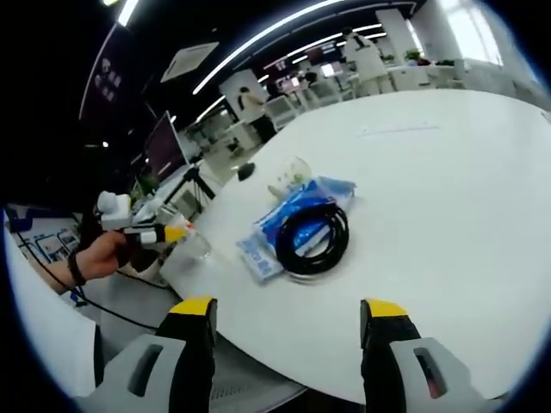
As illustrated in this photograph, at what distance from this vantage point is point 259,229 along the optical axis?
0.291 metres

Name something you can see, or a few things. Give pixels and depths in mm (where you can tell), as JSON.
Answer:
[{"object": "packet", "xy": [297, 202], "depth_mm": 313}, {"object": "cable coil", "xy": [312, 237]}, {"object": "jar", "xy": [195, 248], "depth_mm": 357}]

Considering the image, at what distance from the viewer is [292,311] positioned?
0.207m

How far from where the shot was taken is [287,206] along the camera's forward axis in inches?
12.52

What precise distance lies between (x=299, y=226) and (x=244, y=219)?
187 millimetres

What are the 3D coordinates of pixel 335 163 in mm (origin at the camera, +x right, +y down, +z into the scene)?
(125, -124, 417)

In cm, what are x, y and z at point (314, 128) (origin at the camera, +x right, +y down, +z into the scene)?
(13.1, -36.2, 70.3)

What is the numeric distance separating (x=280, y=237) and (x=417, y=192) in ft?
0.771

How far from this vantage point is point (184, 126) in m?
4.170

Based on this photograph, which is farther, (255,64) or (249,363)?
(255,64)

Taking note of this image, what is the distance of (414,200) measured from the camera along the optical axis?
9.03 inches

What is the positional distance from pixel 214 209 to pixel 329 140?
43.5 centimetres

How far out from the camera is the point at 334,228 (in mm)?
251

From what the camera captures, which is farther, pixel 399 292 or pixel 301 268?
pixel 301 268

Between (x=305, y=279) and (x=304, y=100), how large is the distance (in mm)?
3320

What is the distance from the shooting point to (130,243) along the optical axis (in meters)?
0.250

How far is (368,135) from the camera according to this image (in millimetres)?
449

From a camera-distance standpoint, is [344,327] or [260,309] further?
[260,309]
